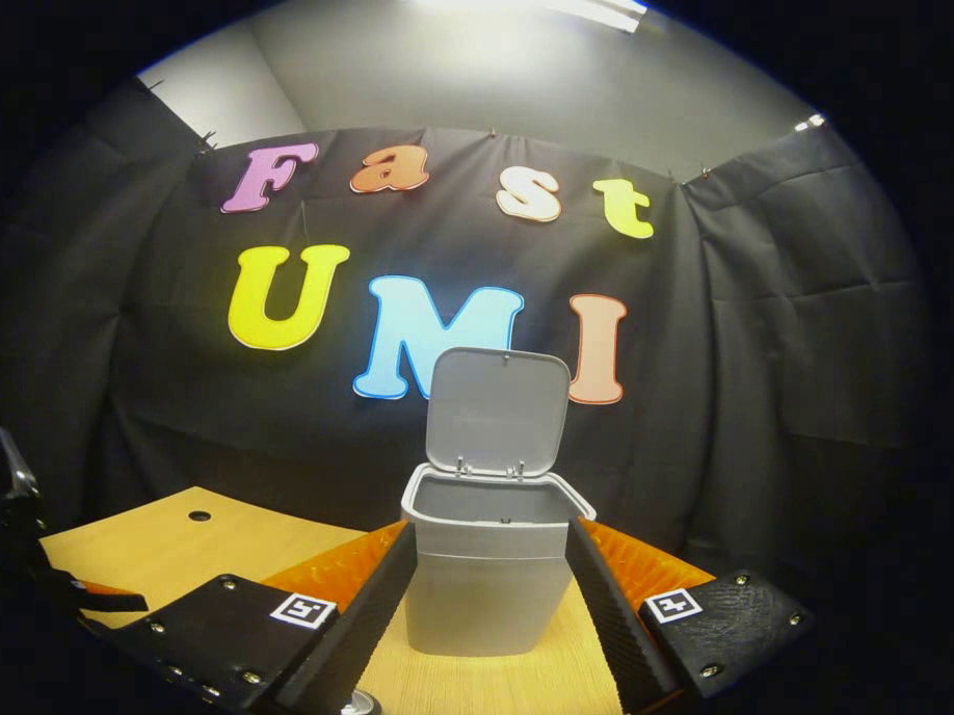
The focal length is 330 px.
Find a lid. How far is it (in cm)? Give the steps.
Position in the image: (498, 388)
Edge pixels: (429, 405), (563, 419)
Apparent size = sqrt((563 - 429)**2 + (419 - 405)**2) = 135 px
Physical size ~ 19.0 cm
Distance = focal length * physical size / apparent size = 330 * 19.0 / 135 = 46.4 cm
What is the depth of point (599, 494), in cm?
76.9
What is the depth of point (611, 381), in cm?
78.6
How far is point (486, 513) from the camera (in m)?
0.460
